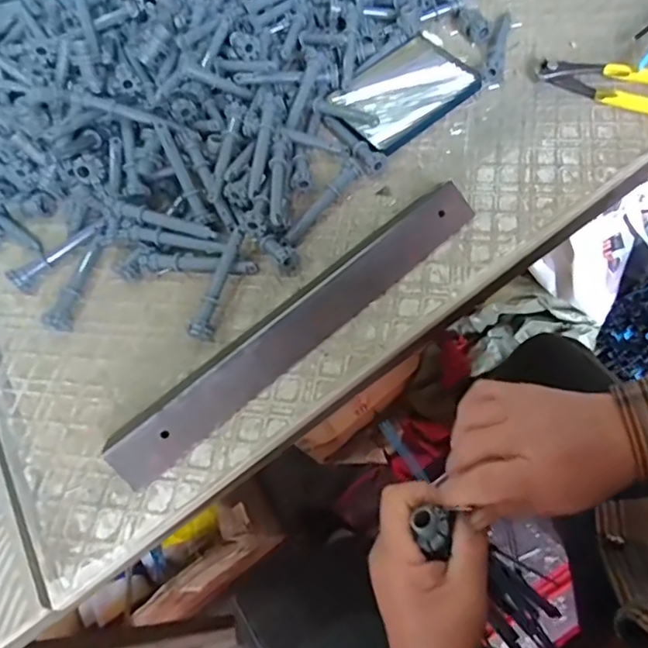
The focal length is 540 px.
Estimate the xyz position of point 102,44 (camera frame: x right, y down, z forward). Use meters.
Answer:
(-0.214, -0.278, 0.546)

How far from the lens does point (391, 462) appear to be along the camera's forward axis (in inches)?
43.58

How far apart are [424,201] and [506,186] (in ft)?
0.26

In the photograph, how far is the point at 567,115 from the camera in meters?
0.44

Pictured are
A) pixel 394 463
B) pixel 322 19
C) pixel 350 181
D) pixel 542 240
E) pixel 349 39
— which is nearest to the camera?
pixel 542 240

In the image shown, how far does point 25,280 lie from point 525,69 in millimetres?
488

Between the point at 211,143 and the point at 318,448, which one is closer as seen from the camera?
the point at 211,143

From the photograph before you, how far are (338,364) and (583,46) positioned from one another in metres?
0.39

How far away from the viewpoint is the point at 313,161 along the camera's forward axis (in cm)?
49.8

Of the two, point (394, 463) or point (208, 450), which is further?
point (394, 463)

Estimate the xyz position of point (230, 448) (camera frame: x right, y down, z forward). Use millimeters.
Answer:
(-61, 84, 403)

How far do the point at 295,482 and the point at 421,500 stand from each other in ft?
2.66

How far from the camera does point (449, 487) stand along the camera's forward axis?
1.078 feet

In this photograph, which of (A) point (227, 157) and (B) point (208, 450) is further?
(A) point (227, 157)

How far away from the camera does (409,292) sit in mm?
413

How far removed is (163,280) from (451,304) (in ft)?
0.80

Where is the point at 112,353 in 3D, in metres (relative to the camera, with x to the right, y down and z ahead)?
(-0.161, 0.020, 0.459)

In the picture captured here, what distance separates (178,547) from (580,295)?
77.9 cm

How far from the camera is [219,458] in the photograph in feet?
1.32

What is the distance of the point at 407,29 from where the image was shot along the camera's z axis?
1.663ft

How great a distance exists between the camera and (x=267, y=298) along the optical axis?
0.45m

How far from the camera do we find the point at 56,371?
46.6 cm

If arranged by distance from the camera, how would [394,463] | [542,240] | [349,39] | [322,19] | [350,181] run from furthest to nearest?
[394,463], [322,19], [349,39], [350,181], [542,240]
